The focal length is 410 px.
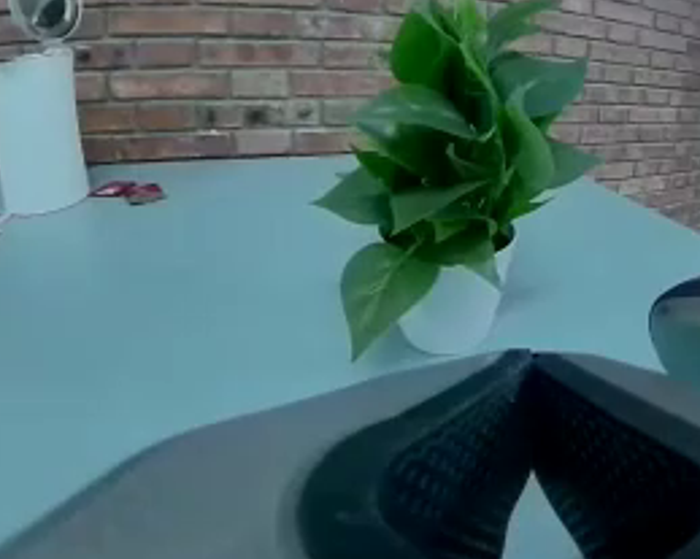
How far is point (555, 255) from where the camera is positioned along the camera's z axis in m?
0.430

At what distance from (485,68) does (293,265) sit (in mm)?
305

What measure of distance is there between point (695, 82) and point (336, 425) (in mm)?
1404

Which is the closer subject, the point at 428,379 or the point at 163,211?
the point at 428,379

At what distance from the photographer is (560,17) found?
28.25 inches

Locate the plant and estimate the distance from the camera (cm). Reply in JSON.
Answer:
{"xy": [452, 155], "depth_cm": 21.8}

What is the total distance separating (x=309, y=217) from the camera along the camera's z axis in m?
0.570

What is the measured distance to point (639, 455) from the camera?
62 mm

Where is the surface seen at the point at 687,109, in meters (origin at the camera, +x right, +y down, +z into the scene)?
(1.009, -0.487, 0.875)

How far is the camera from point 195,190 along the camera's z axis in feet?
2.177

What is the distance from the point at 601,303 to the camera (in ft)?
1.136

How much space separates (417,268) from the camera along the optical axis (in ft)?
0.817

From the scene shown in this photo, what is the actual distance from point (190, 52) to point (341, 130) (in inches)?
12.74

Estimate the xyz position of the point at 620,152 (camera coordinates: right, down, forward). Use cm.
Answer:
(73.0, -32.9, 91.7)

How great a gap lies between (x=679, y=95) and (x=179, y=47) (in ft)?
4.290

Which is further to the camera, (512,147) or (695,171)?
(695,171)

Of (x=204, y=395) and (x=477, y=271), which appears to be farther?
(x=204, y=395)

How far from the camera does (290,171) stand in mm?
738
